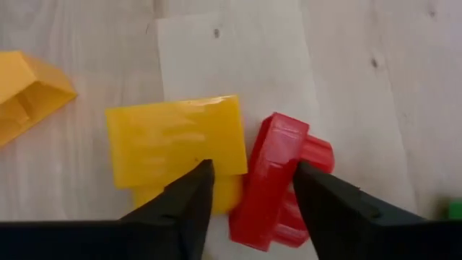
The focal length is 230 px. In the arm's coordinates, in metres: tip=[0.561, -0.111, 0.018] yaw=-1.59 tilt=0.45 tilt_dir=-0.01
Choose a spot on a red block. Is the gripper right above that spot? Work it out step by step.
Red block: pixel (270, 184)
Spot straight below the gripper: (253, 170)
Offset right in the picture ≈ 0.006 m
Offset up in the picture ≈ -0.005 m
Picture right, in the arm's axes = (cos(yaw), sin(yaw)) = (cos(-1.59), sin(-1.59)) = (-0.019, -1.000)
Picture up, in the arm's axes = (-sin(yaw), cos(yaw)) = (1.000, -0.019)
Move = offset right × picture right + offset up × picture up = 0.006 × (-0.019, -1.000) + (-0.005) × (1.000, -0.019) = (-0.005, -0.006) m
New position = tip + move = (0.561, -0.111) + (-0.005, -0.006) = (0.556, -0.117) m
Distance to move = √((-0.005)² + (-0.006)²) = 0.008 m
Lined up (within 0.02 m)? 0.008 < 0.02, so yes
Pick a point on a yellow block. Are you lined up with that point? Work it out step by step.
Yellow block: pixel (176, 141)
Spot straight below the gripper: (253, 170)
Offset right in the picture ≈ -0.031 m
Offset up in the picture ≈ 0.012 m
Picture right, in the arm's axes = (cos(yaw), sin(yaw)) = (cos(-1.59), sin(-1.59)) = (-0.019, -1.000)
Picture up, in the arm's axes = (-sin(yaw), cos(yaw)) = (1.000, -0.019)
Move = offset right × picture right + offset up × picture up = -0.031 × (-0.019, -1.000) + 0.012 × (1.000, -0.019) = (0.013, 0.031) m
New position = tip + move = (0.561, -0.111) + (0.013, 0.031) = (0.574, -0.080) m
Distance to move = √(0.013² + 0.031²) = 0.034 m
Lined up (within 0.02 m)? 0.034 ≥ 0.02, so no
